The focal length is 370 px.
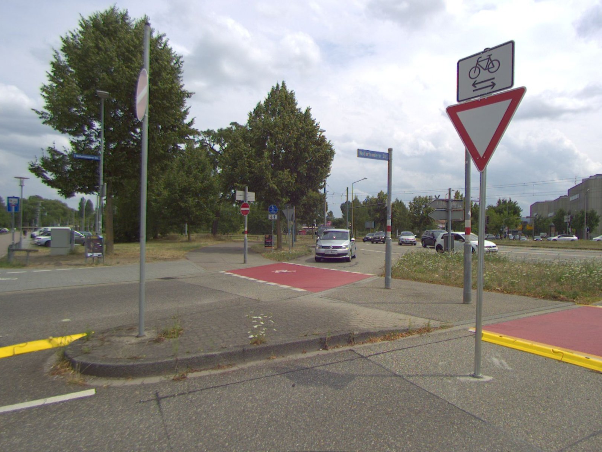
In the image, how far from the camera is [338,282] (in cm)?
1039

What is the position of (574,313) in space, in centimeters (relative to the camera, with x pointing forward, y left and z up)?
(636, -488, -150)

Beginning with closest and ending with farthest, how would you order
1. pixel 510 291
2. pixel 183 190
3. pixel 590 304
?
pixel 590 304, pixel 510 291, pixel 183 190

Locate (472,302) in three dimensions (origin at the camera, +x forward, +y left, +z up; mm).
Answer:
(7316, -3481, -1478)

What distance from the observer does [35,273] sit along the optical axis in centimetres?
1193

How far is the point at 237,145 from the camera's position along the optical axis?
24.8m

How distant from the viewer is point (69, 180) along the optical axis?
18131mm

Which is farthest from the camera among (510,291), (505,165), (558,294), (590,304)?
(510,291)

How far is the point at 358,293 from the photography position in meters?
8.39

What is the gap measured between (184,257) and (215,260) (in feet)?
5.81

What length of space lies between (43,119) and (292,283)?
1361cm

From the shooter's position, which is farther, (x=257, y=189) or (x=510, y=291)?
(x=257, y=189)

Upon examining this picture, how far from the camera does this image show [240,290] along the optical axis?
877cm

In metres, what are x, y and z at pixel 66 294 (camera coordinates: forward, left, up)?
(8.34, 5.09, -1.44)

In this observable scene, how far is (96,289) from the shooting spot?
8997mm

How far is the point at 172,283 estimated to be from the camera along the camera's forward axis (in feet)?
32.8

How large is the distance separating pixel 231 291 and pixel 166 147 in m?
14.5

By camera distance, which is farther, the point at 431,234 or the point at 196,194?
the point at 196,194

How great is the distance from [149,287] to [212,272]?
3.86 meters

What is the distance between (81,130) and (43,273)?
8.00 m

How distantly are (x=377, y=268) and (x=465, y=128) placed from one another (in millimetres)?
10247

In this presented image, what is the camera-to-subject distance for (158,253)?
64.9 feet

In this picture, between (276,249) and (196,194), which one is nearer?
(276,249)
